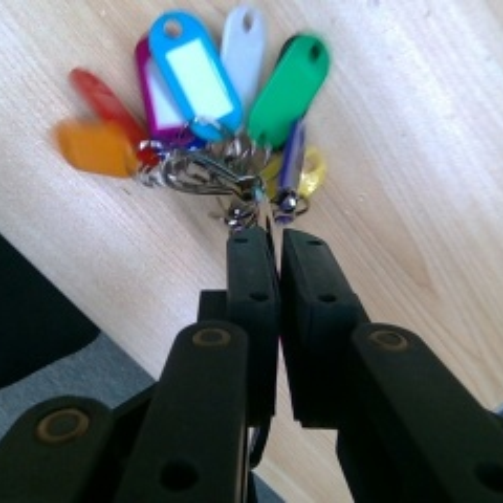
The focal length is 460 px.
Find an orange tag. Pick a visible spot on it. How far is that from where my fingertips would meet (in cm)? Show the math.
Where the fingertips would meet: at (272, 277), depth ≈ 11.2 cm
Orange tag: at (93, 141), depth ≈ 18.1 cm
Ahead = object depth - fingertip depth = 18.1 - 11.2 = 6.9 cm
Right of the fingertips ≈ -6.6 cm
Down from the fingertips ≈ -5.0 cm
Distance = sqrt(ahead^2 + right^2 + down^2) = sqrt(6.9^2 + (-6.6)^2 + (-5.0)^2) = 10.8 cm
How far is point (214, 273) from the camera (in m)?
0.211
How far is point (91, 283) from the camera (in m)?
0.208
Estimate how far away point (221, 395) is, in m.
0.060
